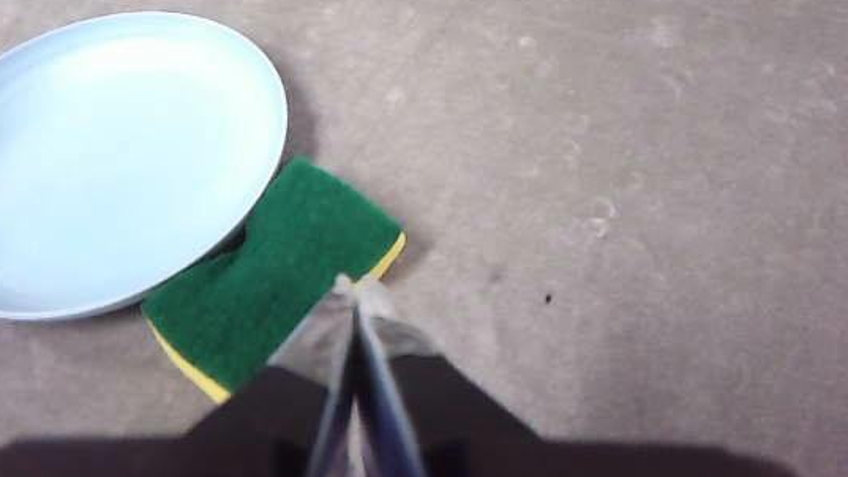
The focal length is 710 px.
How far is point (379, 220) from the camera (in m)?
0.306
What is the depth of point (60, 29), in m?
0.419
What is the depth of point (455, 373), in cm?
9.6
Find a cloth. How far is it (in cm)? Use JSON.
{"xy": [273, 262], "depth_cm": 29.9}
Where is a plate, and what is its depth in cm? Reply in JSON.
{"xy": [93, 158], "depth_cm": 38.3}
